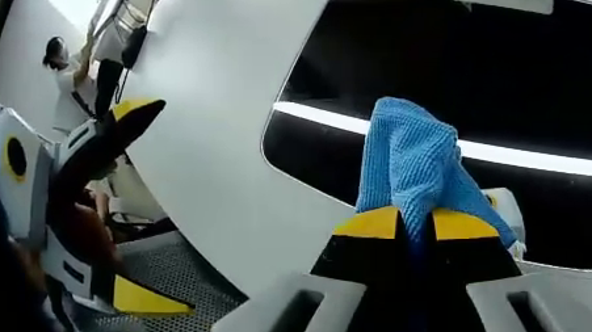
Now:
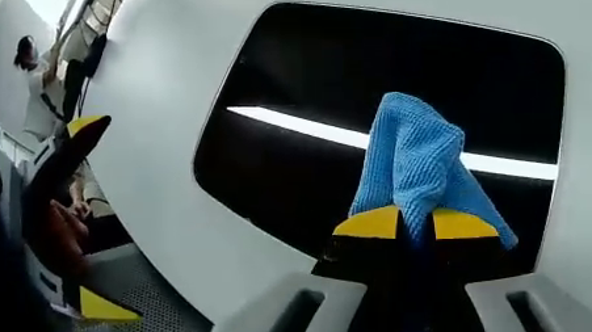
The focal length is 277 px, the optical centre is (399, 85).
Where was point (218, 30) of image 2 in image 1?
[278, 10]
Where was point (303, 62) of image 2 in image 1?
[381, 32]
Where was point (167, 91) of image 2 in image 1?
[220, 73]
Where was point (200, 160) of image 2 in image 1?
[264, 138]
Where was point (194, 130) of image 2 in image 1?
[256, 108]
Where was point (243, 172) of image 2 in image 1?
[318, 145]
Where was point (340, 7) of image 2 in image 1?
out of view
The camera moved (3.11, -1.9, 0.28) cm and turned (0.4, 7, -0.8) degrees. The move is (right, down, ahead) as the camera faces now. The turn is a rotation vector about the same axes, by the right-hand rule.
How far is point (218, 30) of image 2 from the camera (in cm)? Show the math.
Match in image 1: (278, 10)
Lens distortion: too large to triangulate
Depth by eye ≈ 22.2 cm
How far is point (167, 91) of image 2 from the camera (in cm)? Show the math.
Match in image 1: (220, 73)
Lens distortion: too large to triangulate
Depth by eye ≈ 20.4 cm
